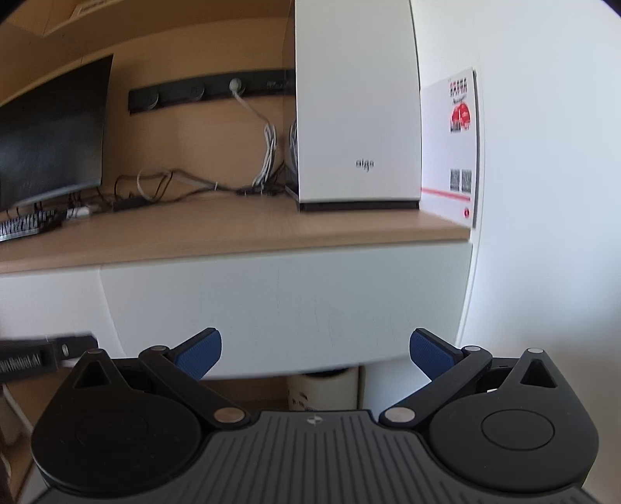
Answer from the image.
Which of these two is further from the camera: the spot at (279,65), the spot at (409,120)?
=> The spot at (279,65)
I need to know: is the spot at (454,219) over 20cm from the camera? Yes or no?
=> Yes
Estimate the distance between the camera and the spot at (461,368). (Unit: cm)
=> ~7.2cm
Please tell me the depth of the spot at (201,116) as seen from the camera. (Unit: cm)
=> ~70.1cm
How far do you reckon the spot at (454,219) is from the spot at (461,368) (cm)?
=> ~35.9cm
